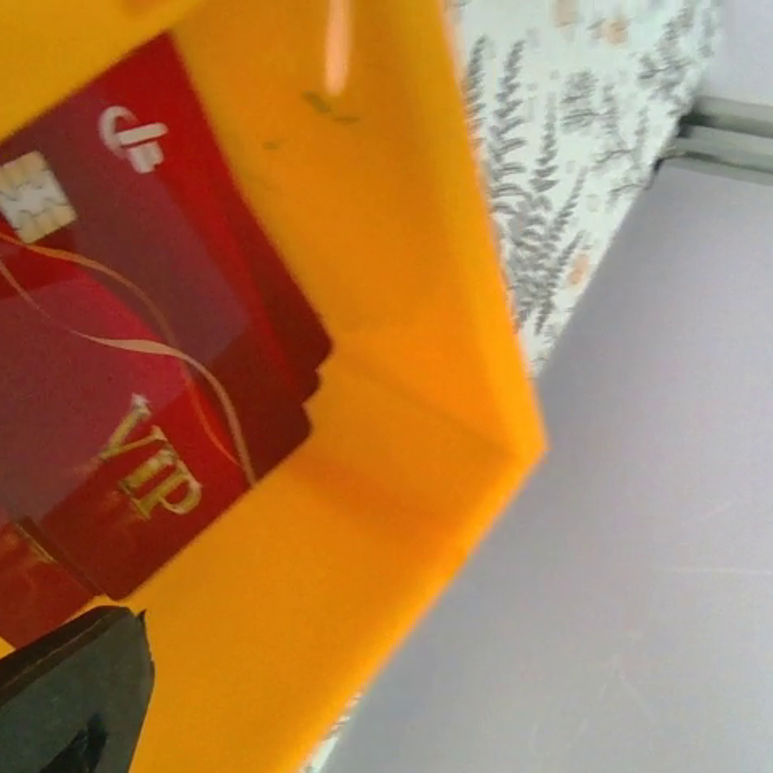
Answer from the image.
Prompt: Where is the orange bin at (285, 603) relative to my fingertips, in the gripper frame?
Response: 1.5 in left, 1.0 in down and 1.3 in forward

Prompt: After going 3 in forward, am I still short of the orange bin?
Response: No

